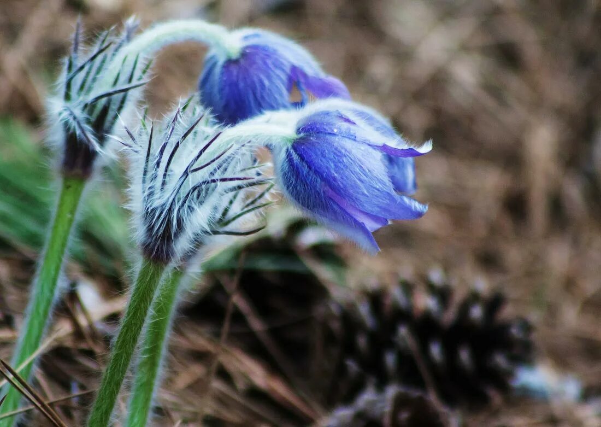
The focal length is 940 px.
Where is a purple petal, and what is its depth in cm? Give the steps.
Pixel: (355, 175)
Edges: (300, 137), (417, 217)
Apparent size = sqrt((417 - 300)^2 + (217 - 137)^2) = 142 px
Physical size: about 3.0 cm
Depth = focal length * physical size / apparent size = 940 * 3.0 / 142 = 19.9 cm
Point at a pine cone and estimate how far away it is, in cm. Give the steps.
Pixel: (425, 344)
Edges: (324, 339), (532, 346)
Apparent size = sqrt((532 - 324)^2 + (346 - 339)^2) = 208 px
Physical size: about 6.5 cm
Depth = focal length * physical size / apparent size = 940 * 6.5 / 208 = 29.4 cm
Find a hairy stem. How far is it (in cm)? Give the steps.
Pixel: (167, 38)
Edges: (98, 83), (224, 28)
Apparent size = sqrt((224 - 98)^2 + (83 - 28)^2) = 137 px
Physical size: about 3.3 cm
Depth = focal length * physical size / apparent size = 940 * 3.3 / 137 = 22.6 cm
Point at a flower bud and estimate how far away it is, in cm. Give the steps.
Pixel: (347, 169)
Edges: (296, 121), (415, 218)
Apparent size = sqrt((415 - 296)^2 + (218 - 121)^2) = 154 px
Physical size: about 3.3 cm
Depth = focal length * physical size / apparent size = 940 * 3.3 / 154 = 20.1 cm
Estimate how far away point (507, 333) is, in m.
0.290
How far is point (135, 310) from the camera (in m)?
0.199
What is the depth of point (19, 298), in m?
0.285
